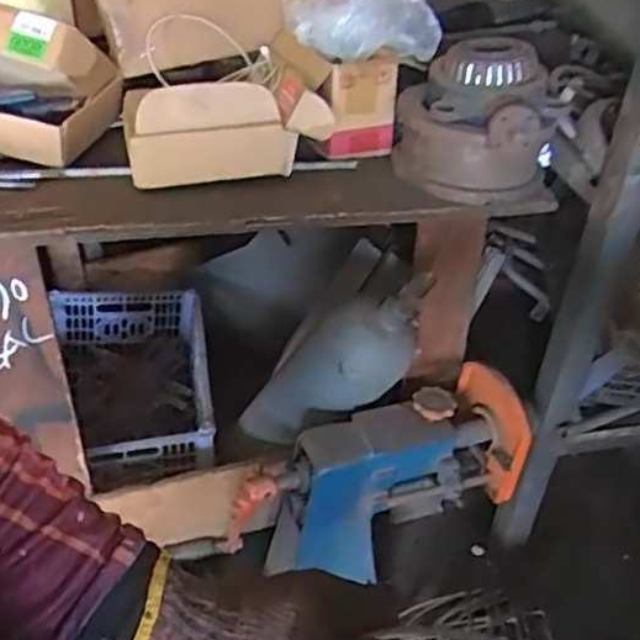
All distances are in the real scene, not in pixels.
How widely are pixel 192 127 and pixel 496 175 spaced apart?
1.389 ft

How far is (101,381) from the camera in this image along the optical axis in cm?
158.3

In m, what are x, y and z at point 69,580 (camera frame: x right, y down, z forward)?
(-0.113, 0.117, 0.332)

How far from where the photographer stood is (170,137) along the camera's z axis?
101.1 centimetres

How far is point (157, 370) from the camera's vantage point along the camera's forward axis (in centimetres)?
158.6

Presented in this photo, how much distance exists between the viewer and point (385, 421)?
3.715ft

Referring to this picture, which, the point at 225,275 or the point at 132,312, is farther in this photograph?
the point at 225,275

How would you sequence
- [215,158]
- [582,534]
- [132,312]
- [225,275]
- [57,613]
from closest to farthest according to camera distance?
[57,613]
[215,158]
[582,534]
[132,312]
[225,275]

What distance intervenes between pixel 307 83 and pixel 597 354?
600 millimetres

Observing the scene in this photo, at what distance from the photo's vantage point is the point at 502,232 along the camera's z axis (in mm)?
1394

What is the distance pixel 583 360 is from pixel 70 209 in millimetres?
787

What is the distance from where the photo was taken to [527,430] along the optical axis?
112.7 cm

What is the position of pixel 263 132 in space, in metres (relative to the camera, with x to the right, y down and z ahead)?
(-0.077, -0.254, 0.990)

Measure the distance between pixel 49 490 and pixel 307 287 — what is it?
1.325 m

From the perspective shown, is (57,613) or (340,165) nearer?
(57,613)

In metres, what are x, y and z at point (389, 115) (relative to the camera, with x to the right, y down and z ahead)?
(0.102, -0.302, 1.076)

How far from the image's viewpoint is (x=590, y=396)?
1.194 meters

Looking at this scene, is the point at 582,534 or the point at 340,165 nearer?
the point at 340,165

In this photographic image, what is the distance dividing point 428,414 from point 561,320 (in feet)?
0.860

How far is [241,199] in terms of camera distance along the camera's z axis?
3.245ft

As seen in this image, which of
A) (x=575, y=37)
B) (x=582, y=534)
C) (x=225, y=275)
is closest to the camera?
(x=575, y=37)

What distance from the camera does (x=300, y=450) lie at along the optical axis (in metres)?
1.143

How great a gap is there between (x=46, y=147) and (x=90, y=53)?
5.54 inches
